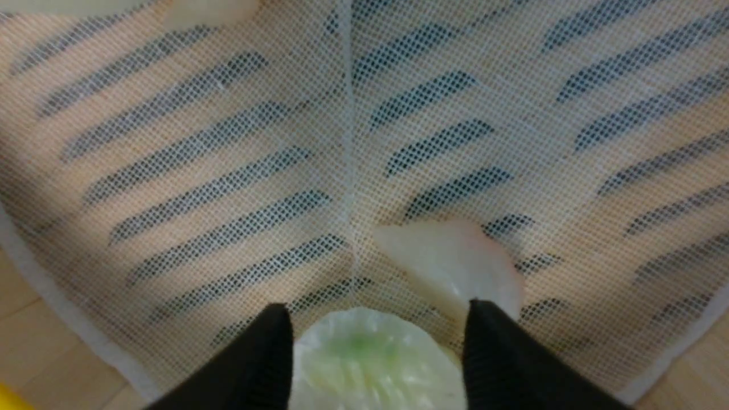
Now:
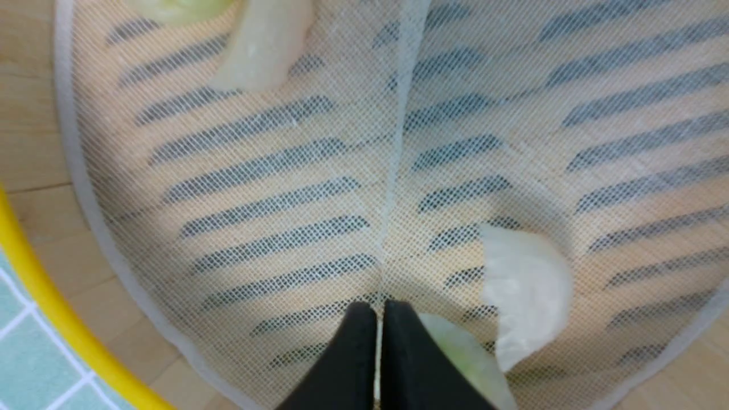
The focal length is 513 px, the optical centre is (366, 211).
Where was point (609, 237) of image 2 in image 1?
[620, 176]
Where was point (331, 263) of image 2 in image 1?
[294, 249]
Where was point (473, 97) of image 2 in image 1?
[432, 28]
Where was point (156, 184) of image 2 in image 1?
[72, 180]
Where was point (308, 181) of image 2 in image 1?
[249, 155]
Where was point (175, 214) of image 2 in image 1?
[99, 213]
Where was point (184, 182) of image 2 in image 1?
[103, 174]
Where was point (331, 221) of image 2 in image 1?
[286, 199]
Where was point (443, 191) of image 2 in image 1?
[412, 147]
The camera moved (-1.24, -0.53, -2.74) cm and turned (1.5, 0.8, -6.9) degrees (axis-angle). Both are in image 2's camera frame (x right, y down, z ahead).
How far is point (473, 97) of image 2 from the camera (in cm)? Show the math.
In image 1: (432, 28)
Lens distortion: small
Without the rotation = (432, 28) rotated by (-1.5, -0.8, 6.9) degrees = (445, 52)
Shift in y = 52 - 97 = -45 px
Pixels from centre = 52 - 211 = -159 px
Depth = (focal length * move down - pixels from centre * move ahead) / shift = (513 * (-0.53) - (-159) * (-2.74)) / (-45) = (-271.89 - 435.66) / (-45) = -707.55 / (-45) = 15.7 cm
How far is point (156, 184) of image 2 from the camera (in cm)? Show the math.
In image 1: (72, 180)
Lens distortion: small
Without the rotation = (72, 180) rotated by (-1.5, -0.8, 6.9) degrees = (68, 158)
Shift in x = 68 - 156 = -88 px
Pixels from centre = 68 - 366 = -298 px
Depth = (focal length * move right - pixels from centre * move ahead) / shift = (513 * (-1.24) - (-298) * (-2.74)) / (-88) = (-636.12 - 816.52) / (-88) = -1452.64 / (-88) = 16.5 cm
